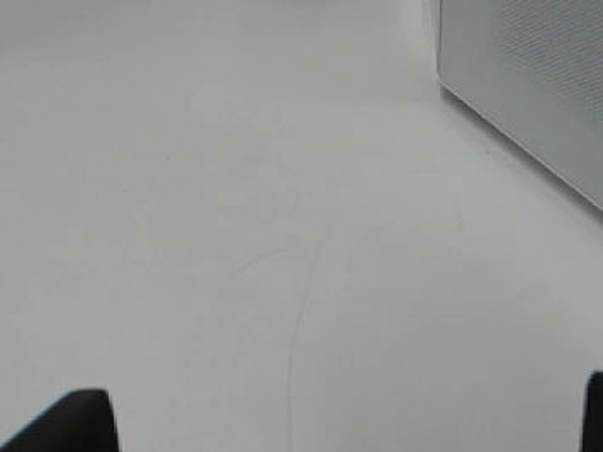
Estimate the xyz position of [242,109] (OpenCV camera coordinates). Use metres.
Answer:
(-0.039, -0.076, 0.555)

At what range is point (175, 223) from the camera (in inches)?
19.37

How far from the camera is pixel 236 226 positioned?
48.4 centimetres

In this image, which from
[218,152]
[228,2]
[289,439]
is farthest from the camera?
[228,2]

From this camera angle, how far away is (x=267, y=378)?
413 mm

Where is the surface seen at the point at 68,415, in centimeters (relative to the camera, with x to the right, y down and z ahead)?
(-2.9, 2.4, 10.8)

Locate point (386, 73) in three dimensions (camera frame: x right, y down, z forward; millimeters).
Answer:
(57, -102, 563)

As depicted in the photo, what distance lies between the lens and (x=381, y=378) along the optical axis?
15.92 inches

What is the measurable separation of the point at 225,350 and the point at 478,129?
0.212 metres

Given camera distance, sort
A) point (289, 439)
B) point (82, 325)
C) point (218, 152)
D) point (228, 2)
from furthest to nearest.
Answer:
1. point (228, 2)
2. point (218, 152)
3. point (82, 325)
4. point (289, 439)

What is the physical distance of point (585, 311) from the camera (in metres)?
0.416

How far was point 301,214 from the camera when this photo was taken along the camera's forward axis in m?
0.485

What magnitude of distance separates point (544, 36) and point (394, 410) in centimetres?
20.2

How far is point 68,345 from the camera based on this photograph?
17.35 inches

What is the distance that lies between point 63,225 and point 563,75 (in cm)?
29.3

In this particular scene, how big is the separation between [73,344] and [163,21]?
0.945ft

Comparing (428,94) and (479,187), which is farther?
(428,94)

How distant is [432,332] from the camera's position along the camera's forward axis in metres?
0.419

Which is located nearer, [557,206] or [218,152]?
[557,206]

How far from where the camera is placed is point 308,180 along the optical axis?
50.3 centimetres

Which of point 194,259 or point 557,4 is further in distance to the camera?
point 194,259

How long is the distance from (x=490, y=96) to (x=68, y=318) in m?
0.270

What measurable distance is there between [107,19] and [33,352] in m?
0.298
